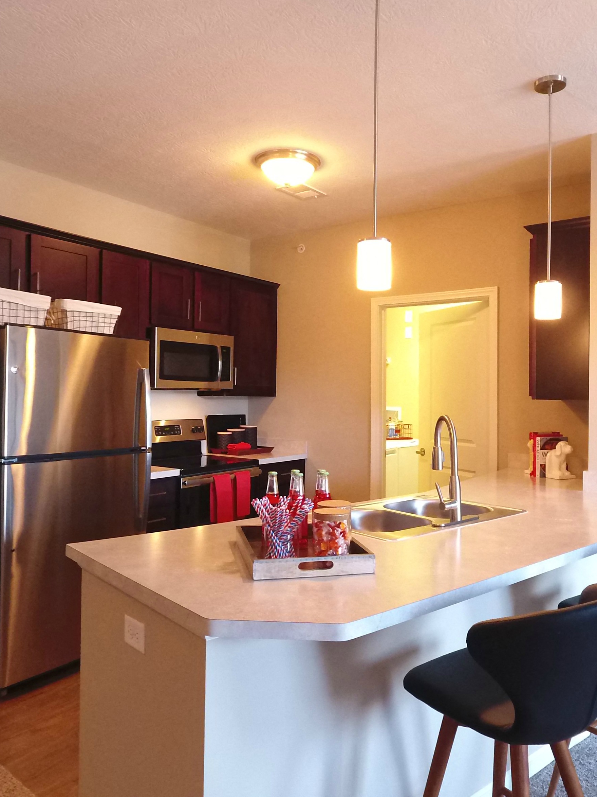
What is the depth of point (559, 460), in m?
3.515
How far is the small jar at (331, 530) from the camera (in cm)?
163.5
